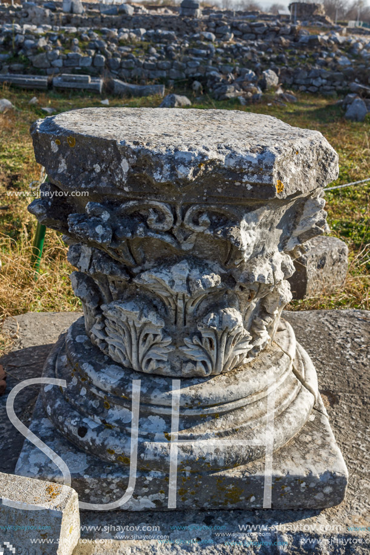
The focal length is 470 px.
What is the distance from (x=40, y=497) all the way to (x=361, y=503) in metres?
1.34

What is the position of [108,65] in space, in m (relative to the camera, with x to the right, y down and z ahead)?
(-1.84, -5.10, 11.16)

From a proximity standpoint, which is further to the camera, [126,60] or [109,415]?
[126,60]

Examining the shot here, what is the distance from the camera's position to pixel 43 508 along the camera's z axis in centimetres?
169

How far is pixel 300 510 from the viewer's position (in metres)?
2.01

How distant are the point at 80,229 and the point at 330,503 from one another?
1.56 metres

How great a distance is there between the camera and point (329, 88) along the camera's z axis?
471 inches

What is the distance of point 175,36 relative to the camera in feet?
40.7

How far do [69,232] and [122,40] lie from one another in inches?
456

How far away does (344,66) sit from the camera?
1229 cm

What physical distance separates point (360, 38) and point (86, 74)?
10.1 m

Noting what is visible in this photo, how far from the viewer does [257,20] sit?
16922 mm

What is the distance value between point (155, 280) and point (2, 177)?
4.65 metres

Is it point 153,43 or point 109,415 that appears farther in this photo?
point 153,43

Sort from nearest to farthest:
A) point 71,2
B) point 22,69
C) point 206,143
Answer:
point 206,143 → point 22,69 → point 71,2

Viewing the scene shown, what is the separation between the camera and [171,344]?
210 centimetres

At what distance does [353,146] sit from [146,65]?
230 inches

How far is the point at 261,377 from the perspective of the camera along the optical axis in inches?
85.4

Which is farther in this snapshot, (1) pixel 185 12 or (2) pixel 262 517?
(1) pixel 185 12

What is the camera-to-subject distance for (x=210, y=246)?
6.24 ft

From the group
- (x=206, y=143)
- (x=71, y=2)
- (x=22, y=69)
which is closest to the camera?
(x=206, y=143)

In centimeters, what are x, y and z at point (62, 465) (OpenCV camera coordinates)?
(-52, 79, 196)

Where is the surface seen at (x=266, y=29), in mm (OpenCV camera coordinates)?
(2406, -7343, 13805)
